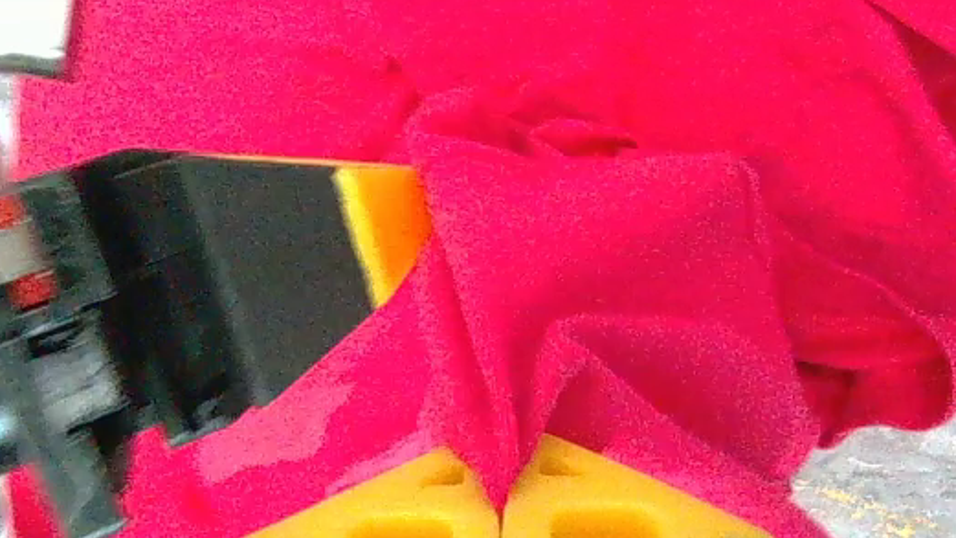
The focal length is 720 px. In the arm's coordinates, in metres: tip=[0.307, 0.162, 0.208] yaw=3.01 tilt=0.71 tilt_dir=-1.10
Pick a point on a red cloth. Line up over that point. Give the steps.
Red cloth: at (723, 81)
Where the gripper would land: (719, 356)
Gap right in the picture ≈ 0.007 m
Gap up in the picture ≈ 0.098 m
Picture right, in the arm's axes = (cos(yaw), sin(yaw)) = (cos(3.01), sin(3.01)) = (-0.991, 0.131)
Picture up, in the arm's axes = (-sin(yaw), cos(yaw)) = (-0.131, -0.991)
Move = gap right · picture right + gap up · picture up = 0.007 · (-0.991, 0.131) + 0.098 · (-0.131, -0.991) = (-0.020, -0.096) m
New position = tip + move = (0.307, 0.162) + (-0.020, -0.096) = (0.287, 0.066) m
Distance to move = √((-0.020)² + (-0.096)²) = 0.098 m
Lined up before moving (within 0.02 m)? 0.098 ≥ 0.02, so no
